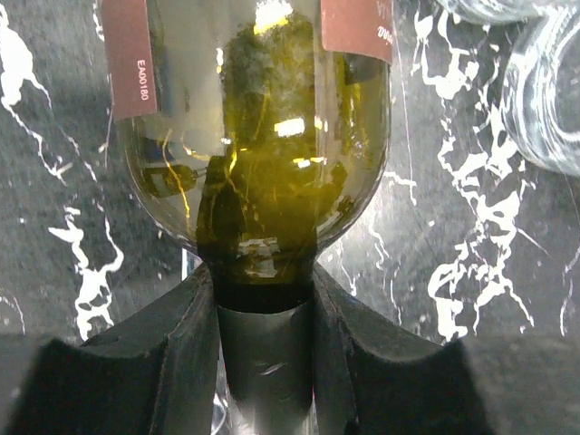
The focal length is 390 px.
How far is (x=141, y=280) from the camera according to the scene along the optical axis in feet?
0.596

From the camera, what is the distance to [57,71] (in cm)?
14.9

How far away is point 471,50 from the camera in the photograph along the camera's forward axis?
0.637ft

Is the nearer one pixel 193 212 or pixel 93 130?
pixel 193 212

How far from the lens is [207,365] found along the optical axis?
0.342ft

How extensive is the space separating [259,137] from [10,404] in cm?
7.2

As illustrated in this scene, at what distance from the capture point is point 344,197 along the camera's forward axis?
0.348 feet

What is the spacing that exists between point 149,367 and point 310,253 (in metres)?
0.064

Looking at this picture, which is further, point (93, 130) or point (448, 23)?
point (448, 23)

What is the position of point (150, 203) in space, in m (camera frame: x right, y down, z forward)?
(-0.039, -0.004, 0.106)

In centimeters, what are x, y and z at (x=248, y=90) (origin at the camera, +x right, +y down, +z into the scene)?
(-1.0, -2.9, 8.9)

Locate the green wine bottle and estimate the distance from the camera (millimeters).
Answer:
(256, 163), 93 millimeters

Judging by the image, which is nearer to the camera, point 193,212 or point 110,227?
point 193,212

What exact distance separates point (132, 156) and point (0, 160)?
3.56 inches

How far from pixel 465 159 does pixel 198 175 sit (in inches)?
6.46

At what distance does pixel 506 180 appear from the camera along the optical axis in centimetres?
22.2

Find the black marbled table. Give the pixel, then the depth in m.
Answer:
[2, 181], 0.154 m

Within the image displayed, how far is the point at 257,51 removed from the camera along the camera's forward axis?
8.9 centimetres

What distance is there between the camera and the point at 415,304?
0.230 metres
